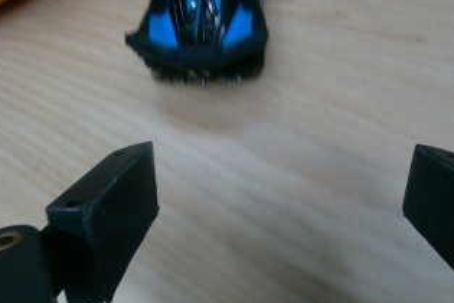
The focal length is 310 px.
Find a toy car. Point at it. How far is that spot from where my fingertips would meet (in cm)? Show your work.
Where the fingertips would meet: at (273, 163), depth ≈ 11.2 cm
Toy car: at (199, 39), depth ≈ 15.5 cm
Forward = object depth - fingertip depth = 15.5 - 11.2 = 4.3 cm
Right of the fingertips ≈ -3.3 cm
Down from the fingertips ≈ -5.9 cm
Total distance = sqrt(forward^2 + right^2 + down^2) = sqrt(4.3^2 + (-3.3)^2 + (-5.9)^2) = 8.0 cm
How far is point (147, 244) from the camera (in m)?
0.133
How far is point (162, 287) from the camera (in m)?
0.125
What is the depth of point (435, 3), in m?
0.199
